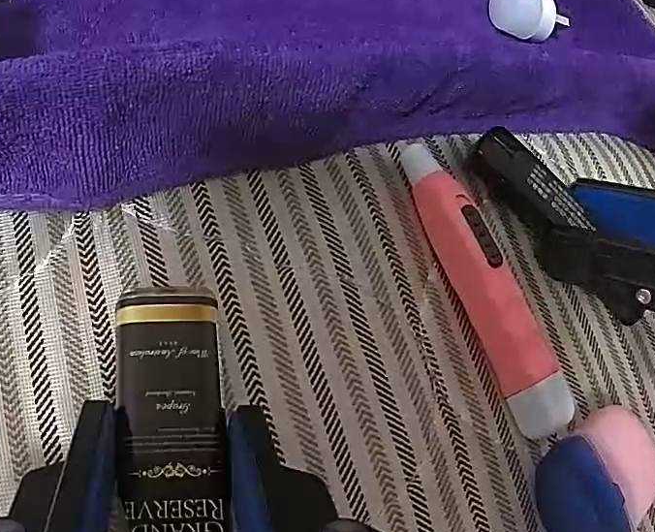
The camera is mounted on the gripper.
**Question:** If you stretched a string from the surface at (406, 100) straight to the surface at (551, 69), how long would it be in cm?
**Answer:** 5.6 centimeters.

**Question:** farther from camera: the surface at (406, 100) or the surface at (74, 195)?
**Answer:** The surface at (406, 100).

**Question:** Who is nearer to the camera, the surface at (240, 522) or the surface at (551, 69)?
**Answer:** The surface at (240, 522).

